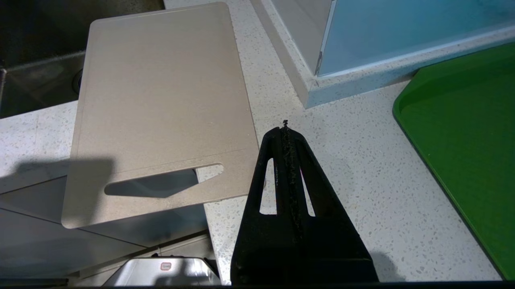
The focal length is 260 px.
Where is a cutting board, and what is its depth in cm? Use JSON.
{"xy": [161, 100], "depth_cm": 38.9}
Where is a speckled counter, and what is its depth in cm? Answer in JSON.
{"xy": [354, 168], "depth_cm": 33.6}
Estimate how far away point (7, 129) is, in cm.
37.3
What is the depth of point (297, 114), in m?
0.38
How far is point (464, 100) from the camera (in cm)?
37.4
